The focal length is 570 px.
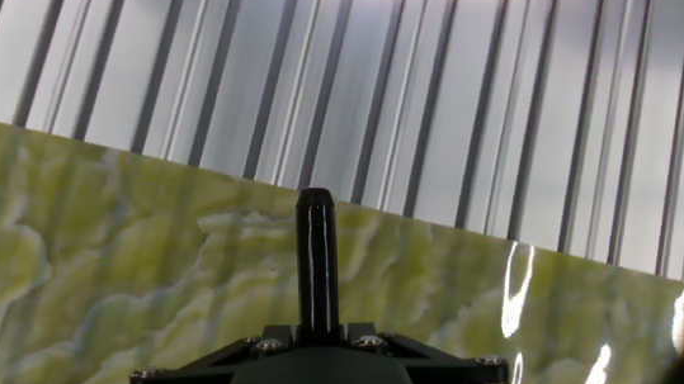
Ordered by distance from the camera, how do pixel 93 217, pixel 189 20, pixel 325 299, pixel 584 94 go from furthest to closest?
pixel 584 94
pixel 189 20
pixel 93 217
pixel 325 299

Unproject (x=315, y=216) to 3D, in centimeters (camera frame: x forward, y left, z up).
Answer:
(16.7, 0.8, -0.7)

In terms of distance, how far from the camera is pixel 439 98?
1.434ft

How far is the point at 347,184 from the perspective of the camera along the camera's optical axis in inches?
16.51

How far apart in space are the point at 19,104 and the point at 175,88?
0.106 meters

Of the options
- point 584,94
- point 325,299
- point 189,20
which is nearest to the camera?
point 325,299

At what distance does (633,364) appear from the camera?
43.3 cm

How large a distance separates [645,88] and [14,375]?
1.657ft

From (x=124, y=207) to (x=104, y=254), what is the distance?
0.113 feet

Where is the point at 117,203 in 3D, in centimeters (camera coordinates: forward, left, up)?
(39.3, 15.5, -0.8)

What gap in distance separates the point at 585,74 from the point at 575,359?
21.8 centimetres

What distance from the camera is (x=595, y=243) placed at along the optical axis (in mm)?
441

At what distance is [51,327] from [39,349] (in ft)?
0.050

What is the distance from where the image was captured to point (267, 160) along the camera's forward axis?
413 millimetres

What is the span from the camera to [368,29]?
43.5 cm

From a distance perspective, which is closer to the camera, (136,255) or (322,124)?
(136,255)

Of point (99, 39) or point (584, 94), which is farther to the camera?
point (584, 94)

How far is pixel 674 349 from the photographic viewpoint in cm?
43.9

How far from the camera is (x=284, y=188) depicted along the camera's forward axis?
1.346 feet

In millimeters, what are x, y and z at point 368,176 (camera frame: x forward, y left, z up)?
(422, -20, 11)

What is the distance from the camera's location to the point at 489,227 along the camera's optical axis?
1.414ft

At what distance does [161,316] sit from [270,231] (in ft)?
0.307

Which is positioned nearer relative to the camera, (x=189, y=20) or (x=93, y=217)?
(x=93, y=217)
